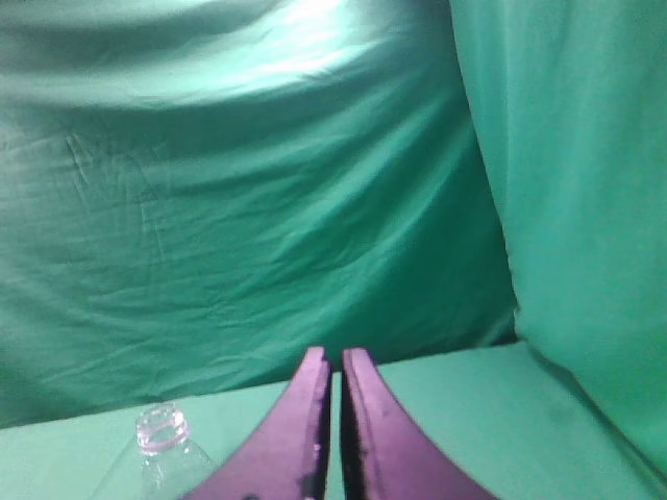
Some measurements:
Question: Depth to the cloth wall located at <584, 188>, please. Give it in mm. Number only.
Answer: 410

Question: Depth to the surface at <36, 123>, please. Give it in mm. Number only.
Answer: 707

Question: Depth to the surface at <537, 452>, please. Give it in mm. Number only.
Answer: 467

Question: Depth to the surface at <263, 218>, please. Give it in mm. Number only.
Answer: 717

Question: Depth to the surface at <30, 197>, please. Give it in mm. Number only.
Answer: 731

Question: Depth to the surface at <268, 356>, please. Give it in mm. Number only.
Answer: 744

